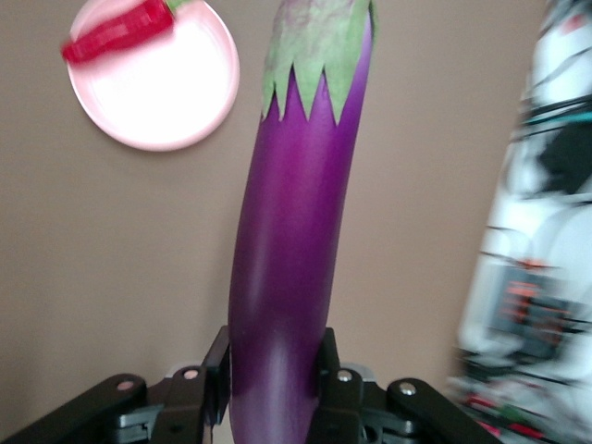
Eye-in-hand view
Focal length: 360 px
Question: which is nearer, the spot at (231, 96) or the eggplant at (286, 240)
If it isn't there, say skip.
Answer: The eggplant at (286, 240).

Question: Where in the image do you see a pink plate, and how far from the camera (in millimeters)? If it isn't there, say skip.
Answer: (163, 106), 456 mm

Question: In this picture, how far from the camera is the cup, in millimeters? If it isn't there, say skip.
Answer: skip

